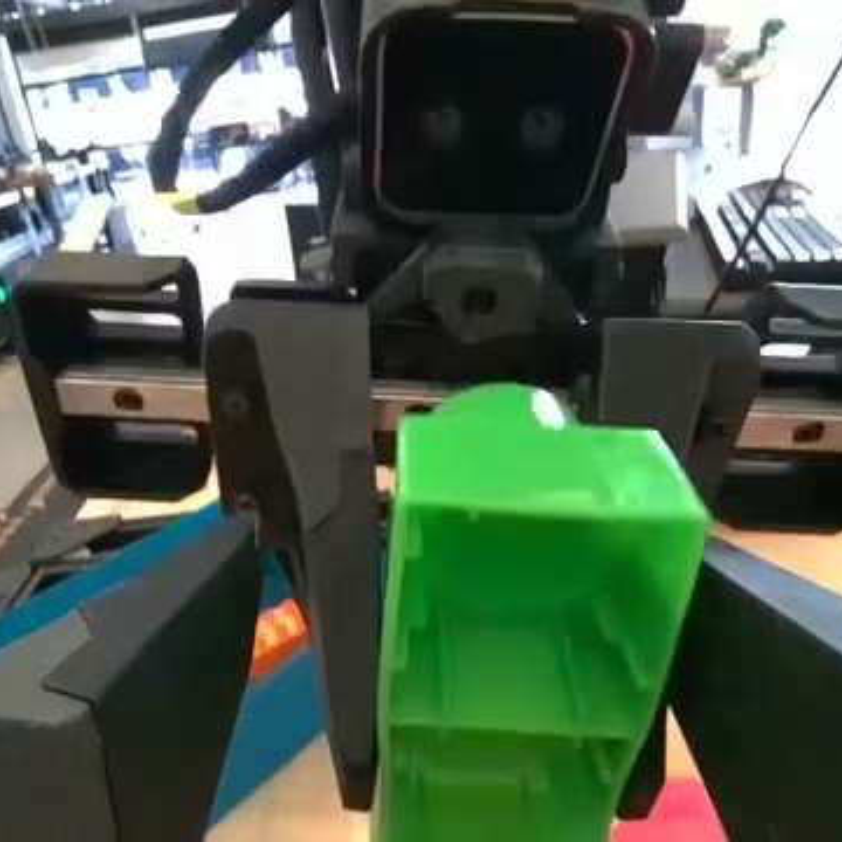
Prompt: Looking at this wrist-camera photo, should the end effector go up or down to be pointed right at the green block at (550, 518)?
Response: up

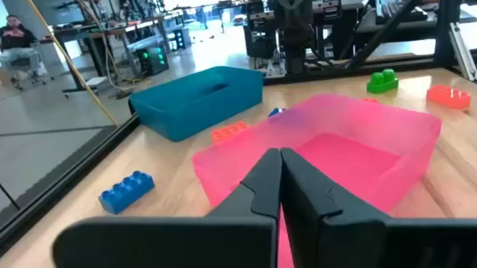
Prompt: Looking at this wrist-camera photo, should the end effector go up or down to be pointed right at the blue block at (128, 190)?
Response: down

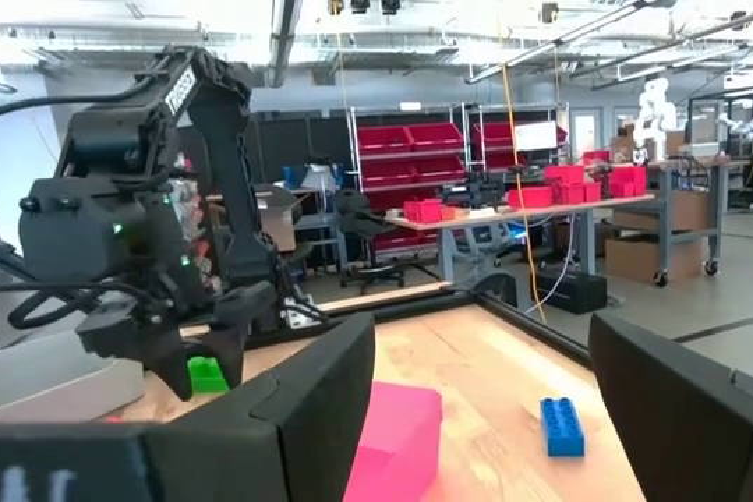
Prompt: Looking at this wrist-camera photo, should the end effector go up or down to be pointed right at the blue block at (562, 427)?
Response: down

